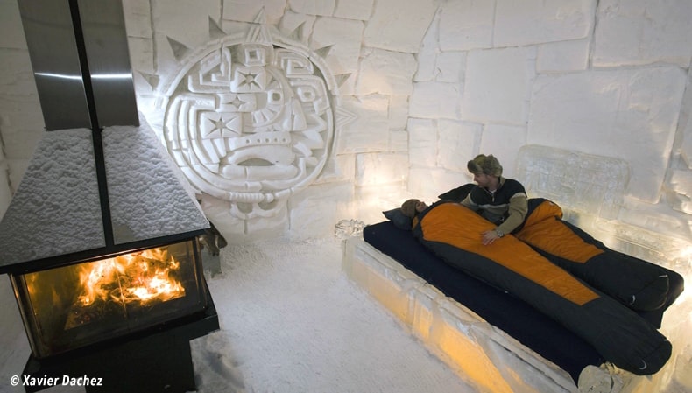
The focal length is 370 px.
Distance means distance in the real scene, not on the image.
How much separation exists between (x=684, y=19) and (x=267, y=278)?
3.16m

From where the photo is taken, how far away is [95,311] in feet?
5.01

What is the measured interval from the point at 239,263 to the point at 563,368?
245 cm

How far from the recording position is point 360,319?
2.45m

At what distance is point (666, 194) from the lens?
7.49ft

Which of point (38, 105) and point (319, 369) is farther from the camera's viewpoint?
point (38, 105)

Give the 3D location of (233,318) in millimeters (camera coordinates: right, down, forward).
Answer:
(-747, 808, 2457)

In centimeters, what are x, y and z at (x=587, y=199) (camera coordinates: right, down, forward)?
(173, 2, 265)

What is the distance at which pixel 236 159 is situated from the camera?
3.17 metres

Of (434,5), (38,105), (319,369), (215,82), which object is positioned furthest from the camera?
(434,5)

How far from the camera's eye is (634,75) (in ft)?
7.68

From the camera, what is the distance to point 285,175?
3.39m

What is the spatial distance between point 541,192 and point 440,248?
3.89 feet

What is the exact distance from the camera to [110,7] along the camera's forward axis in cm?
150

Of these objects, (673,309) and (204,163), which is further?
(204,163)

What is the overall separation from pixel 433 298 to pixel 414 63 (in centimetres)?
267

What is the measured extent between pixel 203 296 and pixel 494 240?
1.62m

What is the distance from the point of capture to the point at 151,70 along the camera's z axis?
272 centimetres

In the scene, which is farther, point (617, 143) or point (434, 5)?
point (434, 5)

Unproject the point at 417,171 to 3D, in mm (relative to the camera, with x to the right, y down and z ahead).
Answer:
(799, -274, 4141)

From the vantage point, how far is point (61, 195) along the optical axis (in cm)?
141

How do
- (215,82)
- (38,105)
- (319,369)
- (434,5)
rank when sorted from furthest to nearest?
(434,5)
(215,82)
(38,105)
(319,369)

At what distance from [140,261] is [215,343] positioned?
84cm
